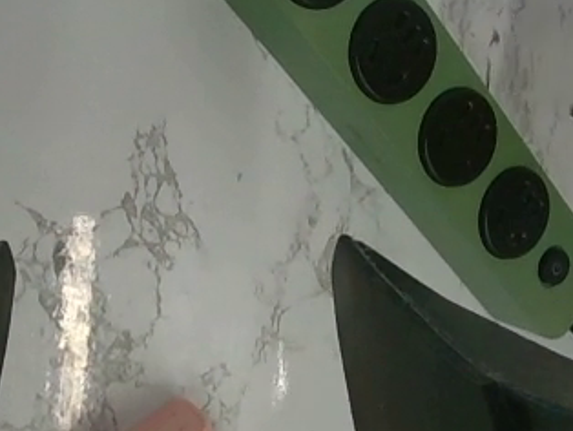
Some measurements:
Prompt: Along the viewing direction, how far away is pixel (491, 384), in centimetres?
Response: about 8.3 centimetres

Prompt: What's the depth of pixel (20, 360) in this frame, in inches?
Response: about 9.1 inches

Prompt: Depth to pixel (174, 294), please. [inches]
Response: about 10.1 inches

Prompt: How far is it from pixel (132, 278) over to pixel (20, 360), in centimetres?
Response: about 4.6 centimetres

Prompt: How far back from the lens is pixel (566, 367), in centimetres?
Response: about 9.2 centimetres

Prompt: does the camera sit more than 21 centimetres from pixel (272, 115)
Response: yes

